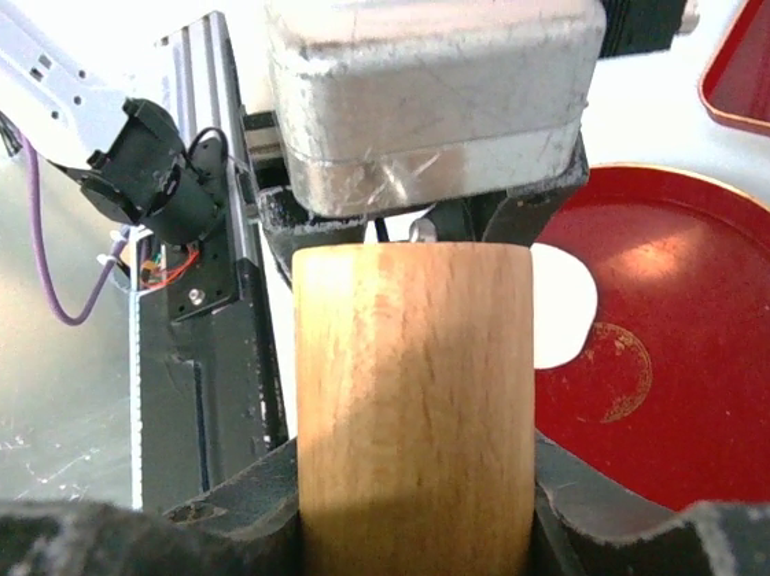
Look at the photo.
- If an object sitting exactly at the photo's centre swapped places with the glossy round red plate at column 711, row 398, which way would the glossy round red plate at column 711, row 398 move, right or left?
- left
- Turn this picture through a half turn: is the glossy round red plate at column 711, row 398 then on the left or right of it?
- left
